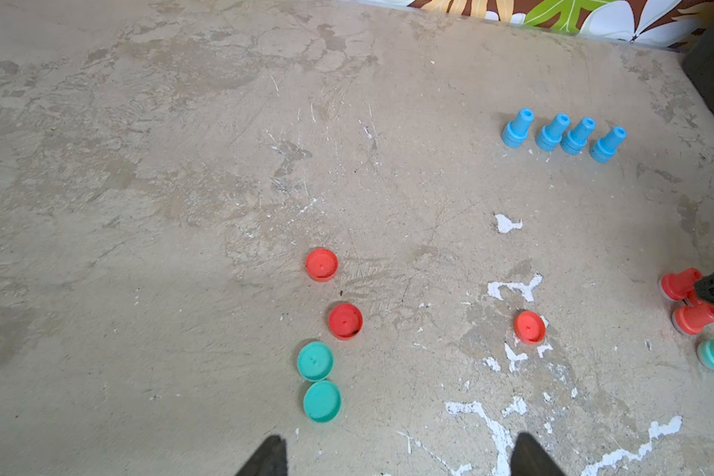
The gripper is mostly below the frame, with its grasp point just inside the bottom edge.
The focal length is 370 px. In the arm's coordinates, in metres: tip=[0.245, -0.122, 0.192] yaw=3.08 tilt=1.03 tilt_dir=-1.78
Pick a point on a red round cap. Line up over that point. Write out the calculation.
Red round cap: pixel (347, 319)
Where the gripper would land: (337, 473)
Error right in the image ≈ -0.002 m
Error up in the image ≈ 0.099 m
Image right, in the arm's axes = (cos(yaw), sin(yaw)) = (cos(3.08), sin(3.08)) = (-0.998, 0.062)
Image up, in the arm's axes = (-sin(yaw), cos(yaw)) = (-0.062, -0.998)
Move = error right · image right + error up · image up = -0.002 · (-0.998, 0.062) + 0.099 · (-0.062, -0.998) = (-0.004, -0.099) m
Goal = tip + move = (0.245, -0.122) + (-0.004, -0.099) = (0.241, -0.221) m
Length of the move = √((-0.004)² + (-0.099)²) = 0.099 m
Already lined up (within 0.02 m)? 0.099 ≥ 0.02, so no
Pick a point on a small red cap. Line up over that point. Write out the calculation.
Small red cap: pixel (530, 328)
Where the gripper would land: (337, 473)
Error right in the image ≈ 0.160 m
Error up in the image ≈ 0.105 m
Image right, in the arm's axes = (cos(yaw), sin(yaw)) = (cos(3.08), sin(3.08)) = (-0.998, 0.062)
Image up, in the arm's axes = (-sin(yaw), cos(yaw)) = (-0.062, -0.998)
Move = error right · image right + error up · image up = 0.160 · (-0.998, 0.062) + 0.105 · (-0.062, -0.998) = (-0.166, -0.095) m
Goal = tip + move = (0.245, -0.122) + (-0.166, -0.095) = (0.079, -0.217) m
Length of the move = √((-0.166)² + (-0.095)²) = 0.191 m
Already lined up (within 0.02 m)? 0.191 ≥ 0.02, so no
